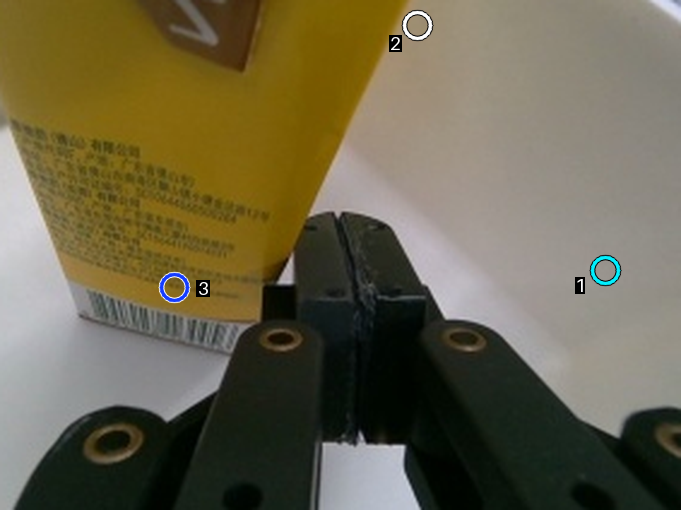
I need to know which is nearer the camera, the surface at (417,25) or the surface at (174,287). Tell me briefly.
The surface at (174,287) is the nearer one.

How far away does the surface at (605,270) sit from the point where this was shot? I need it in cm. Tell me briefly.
12.8 cm from the camera.

